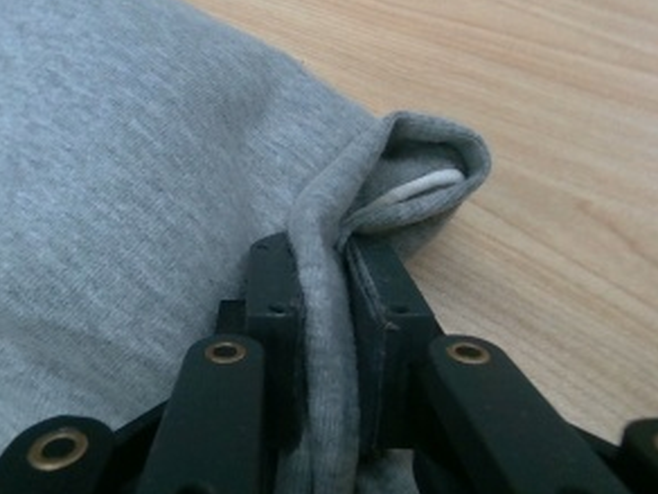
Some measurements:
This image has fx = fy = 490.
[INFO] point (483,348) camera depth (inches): 2.9
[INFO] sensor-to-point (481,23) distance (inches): 6.5
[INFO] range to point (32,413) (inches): 3.3
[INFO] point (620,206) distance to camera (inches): 5.4
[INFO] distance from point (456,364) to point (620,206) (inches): 3.8
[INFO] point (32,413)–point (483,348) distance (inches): 3.1
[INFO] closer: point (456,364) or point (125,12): point (456,364)
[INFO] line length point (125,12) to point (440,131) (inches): 3.5
